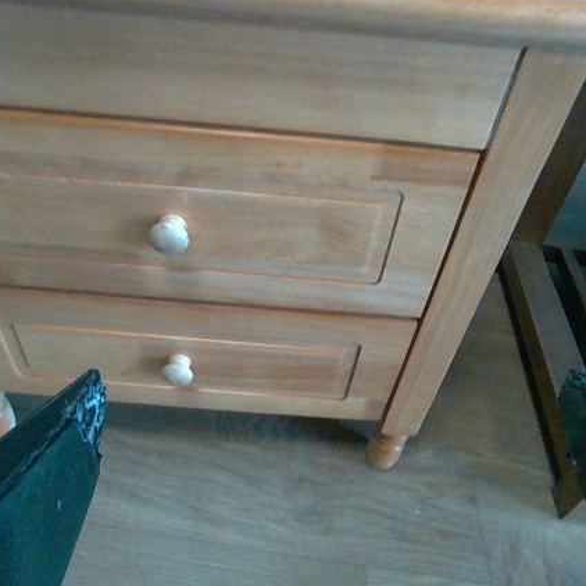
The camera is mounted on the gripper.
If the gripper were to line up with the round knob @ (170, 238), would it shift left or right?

left

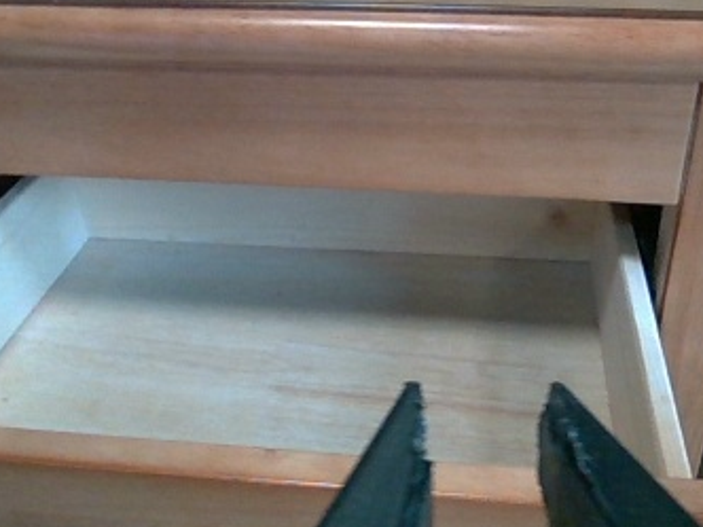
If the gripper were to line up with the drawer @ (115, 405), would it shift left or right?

left

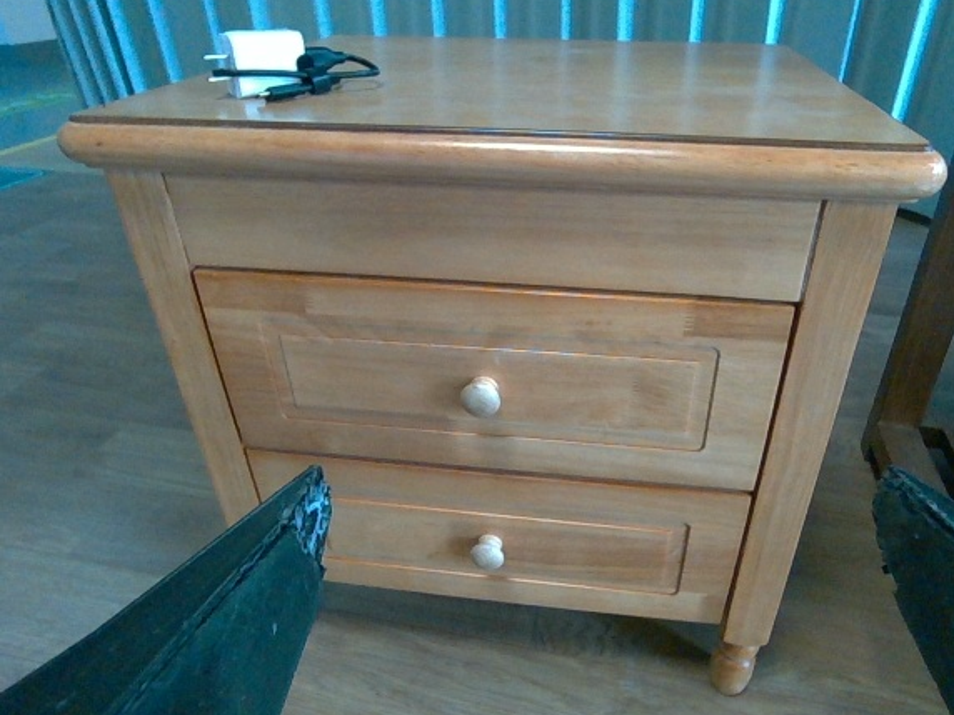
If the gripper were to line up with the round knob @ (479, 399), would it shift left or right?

left

